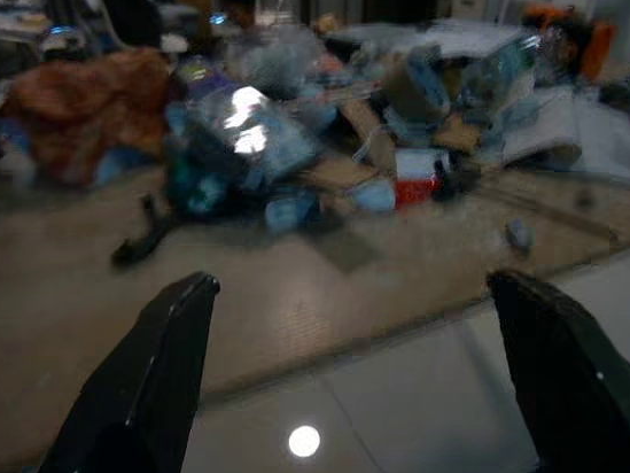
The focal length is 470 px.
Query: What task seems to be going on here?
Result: Possibly picking up or sorting trash
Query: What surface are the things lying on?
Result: Most of them are on a flat brown surface, like a board or mat, on a pale tiled floor.
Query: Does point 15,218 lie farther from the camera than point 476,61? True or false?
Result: false
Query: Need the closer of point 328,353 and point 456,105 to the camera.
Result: point 328,353
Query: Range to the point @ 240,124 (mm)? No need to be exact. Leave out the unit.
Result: 371
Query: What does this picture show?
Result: A dim, blurry view between two dark gripper fingers of a messy pile of plastic, cardboard and other mixed items lying on a brown surface.
